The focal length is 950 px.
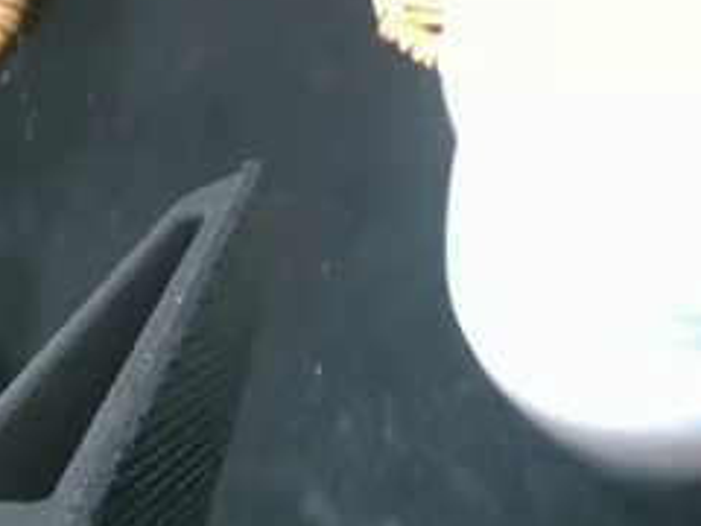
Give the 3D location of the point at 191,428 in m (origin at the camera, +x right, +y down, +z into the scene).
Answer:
(-0.016, 0.017, 0.104)

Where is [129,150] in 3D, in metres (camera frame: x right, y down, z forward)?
(-0.051, -0.027, 0.243)

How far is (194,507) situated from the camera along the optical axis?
105 millimetres

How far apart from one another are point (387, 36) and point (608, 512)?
0.396ft

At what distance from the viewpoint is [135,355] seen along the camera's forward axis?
0.101 meters

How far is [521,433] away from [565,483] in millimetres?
14

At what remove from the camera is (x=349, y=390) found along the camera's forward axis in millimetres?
212

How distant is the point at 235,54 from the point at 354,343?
7.9 centimetres

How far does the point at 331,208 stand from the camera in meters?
0.224

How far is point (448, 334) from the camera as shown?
20.9 cm

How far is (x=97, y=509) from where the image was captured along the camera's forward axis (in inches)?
3.32

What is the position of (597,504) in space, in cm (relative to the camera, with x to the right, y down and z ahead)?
(5.1, 5.0, 19.1)

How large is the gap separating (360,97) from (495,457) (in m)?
0.090

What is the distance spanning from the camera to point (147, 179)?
9.42 inches

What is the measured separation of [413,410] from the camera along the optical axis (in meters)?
0.207

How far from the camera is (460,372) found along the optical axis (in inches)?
8.12

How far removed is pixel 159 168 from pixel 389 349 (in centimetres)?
7.3
